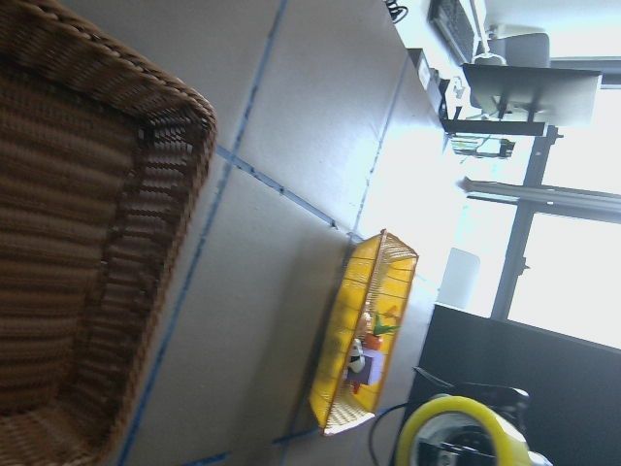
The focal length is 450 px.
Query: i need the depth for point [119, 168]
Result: Estimated at 16.3 in.
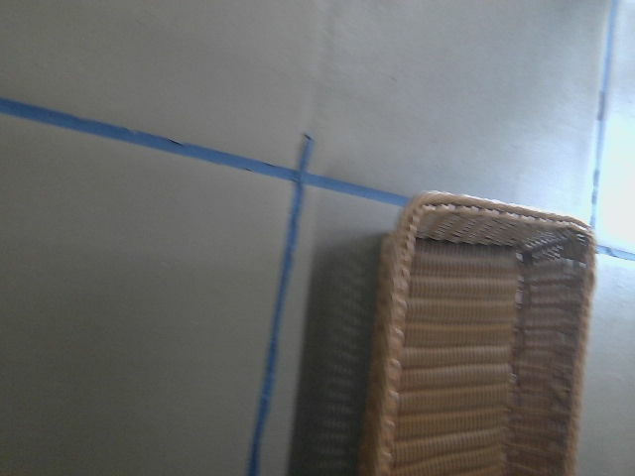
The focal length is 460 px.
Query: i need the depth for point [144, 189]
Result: Estimated at 12.8 in.
